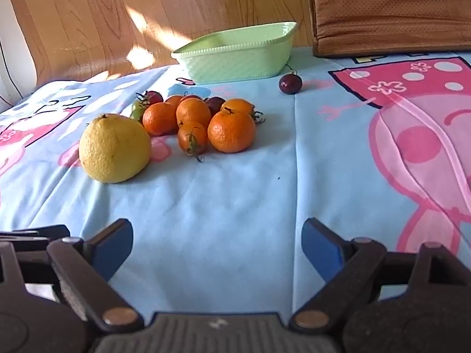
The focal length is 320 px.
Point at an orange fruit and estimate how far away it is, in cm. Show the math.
Location: (231, 130)
Edge pixels: (208, 125), (255, 137)
Apparent size = √((255 - 208)² + (137 - 125)²) = 49 px
Physical size ≈ 4.0 cm
Depth = focal length × physical size / apparent size = 320 × 4.0 / 49 = 26.1 cm
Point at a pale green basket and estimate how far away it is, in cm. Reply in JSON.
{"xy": [246, 53], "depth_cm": 40.5}
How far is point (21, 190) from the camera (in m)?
0.313
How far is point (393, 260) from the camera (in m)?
0.080
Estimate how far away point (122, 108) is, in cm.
44.7
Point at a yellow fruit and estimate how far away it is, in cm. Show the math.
Location: (115, 143)
Edge pixels: (114, 114), (114, 182)
Apparent size = 182 - 114 = 68 px
Physical size ≈ 5.9 cm
Depth = focal length × physical size / apparent size = 320 × 5.9 / 68 = 27.8 cm
